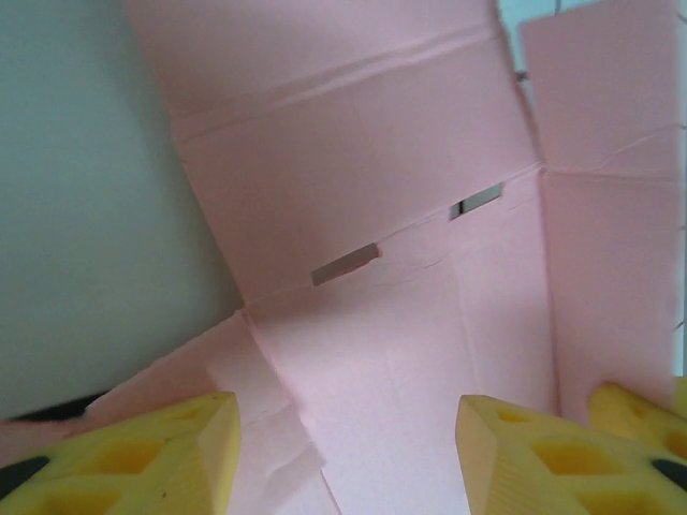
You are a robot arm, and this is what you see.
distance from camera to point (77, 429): 9.1 cm
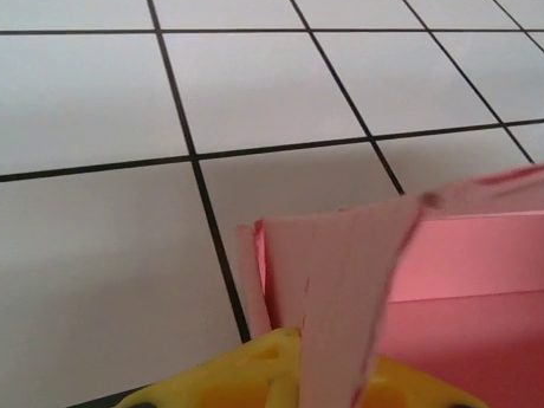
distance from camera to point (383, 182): 24.2 cm
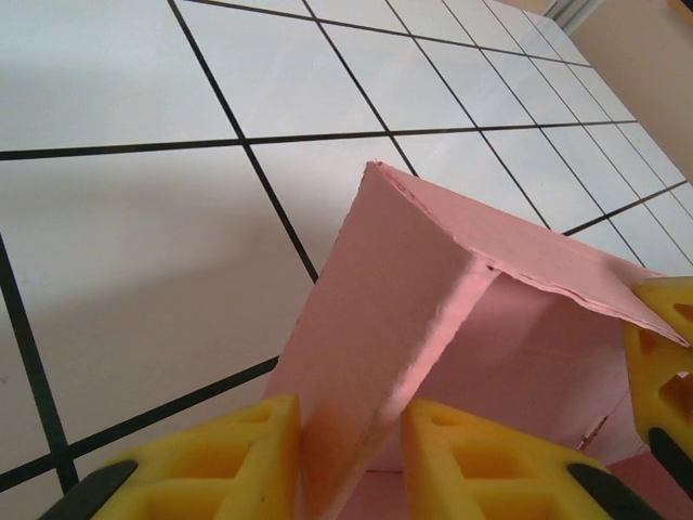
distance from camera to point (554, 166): 36.1 cm
